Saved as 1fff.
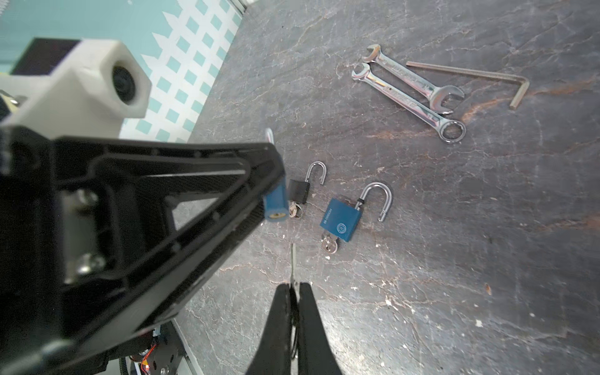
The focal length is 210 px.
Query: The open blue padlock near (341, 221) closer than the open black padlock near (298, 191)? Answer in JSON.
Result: {"estimate": true}
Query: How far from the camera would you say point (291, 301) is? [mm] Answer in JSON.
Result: {"estimate_mm": 85}
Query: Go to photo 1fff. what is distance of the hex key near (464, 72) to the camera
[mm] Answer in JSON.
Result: {"estimate_mm": 214}
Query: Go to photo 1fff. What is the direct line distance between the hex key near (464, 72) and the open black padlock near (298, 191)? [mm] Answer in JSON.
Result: {"estimate_mm": 218}
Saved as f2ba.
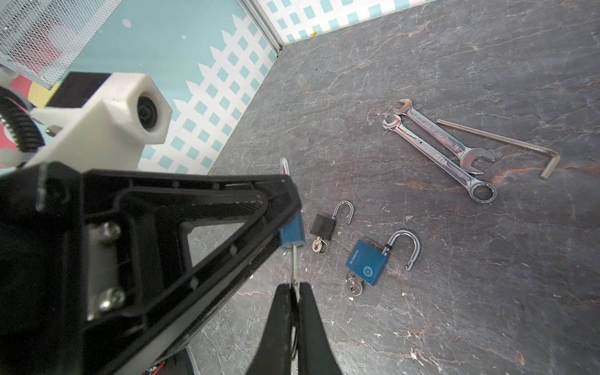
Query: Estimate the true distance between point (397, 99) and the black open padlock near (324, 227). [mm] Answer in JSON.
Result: {"estimate_mm": 221}
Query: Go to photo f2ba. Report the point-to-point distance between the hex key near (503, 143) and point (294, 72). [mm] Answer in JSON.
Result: {"estimate_mm": 470}
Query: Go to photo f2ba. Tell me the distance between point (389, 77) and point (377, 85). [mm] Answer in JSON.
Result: {"estimate_mm": 21}
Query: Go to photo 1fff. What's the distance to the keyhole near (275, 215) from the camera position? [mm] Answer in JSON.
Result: {"estimate_mm": 96}
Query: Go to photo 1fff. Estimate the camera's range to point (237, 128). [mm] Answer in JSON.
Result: {"estimate_mm": 443}
